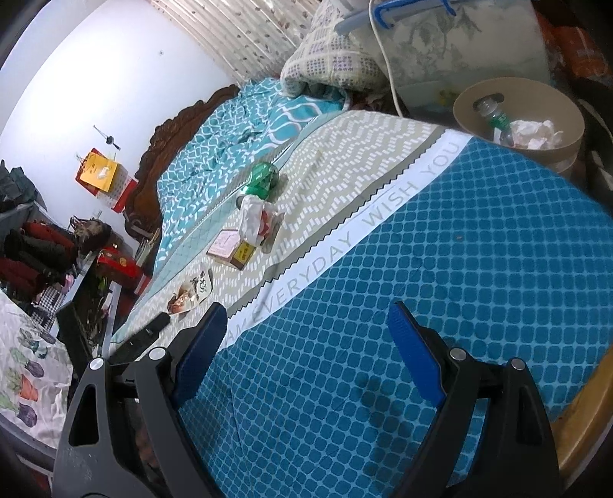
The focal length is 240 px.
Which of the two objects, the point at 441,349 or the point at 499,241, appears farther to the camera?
the point at 499,241

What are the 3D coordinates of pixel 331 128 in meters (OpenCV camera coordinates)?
(0.049, -0.228, 0.418)

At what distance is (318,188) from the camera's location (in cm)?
33.8

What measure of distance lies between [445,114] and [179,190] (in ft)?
5.340

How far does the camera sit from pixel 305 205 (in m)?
0.330

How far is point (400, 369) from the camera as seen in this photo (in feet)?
0.444

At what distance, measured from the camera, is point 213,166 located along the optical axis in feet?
4.151

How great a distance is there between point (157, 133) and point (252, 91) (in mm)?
974

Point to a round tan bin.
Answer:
(567,118)

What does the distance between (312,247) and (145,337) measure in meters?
0.211

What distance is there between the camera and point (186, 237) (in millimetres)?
598

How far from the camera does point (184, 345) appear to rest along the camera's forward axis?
0.077 meters

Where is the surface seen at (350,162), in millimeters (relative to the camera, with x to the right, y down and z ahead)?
(65, -123, 327)

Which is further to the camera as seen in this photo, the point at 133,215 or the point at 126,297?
the point at 133,215

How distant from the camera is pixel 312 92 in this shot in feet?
2.257

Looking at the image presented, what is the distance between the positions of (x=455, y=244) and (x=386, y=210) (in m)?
0.083

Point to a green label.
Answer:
(497,120)

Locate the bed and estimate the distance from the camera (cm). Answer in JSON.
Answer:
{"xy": [478, 249], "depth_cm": 14.2}

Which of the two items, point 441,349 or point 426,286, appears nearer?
point 441,349

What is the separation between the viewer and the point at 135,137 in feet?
5.329
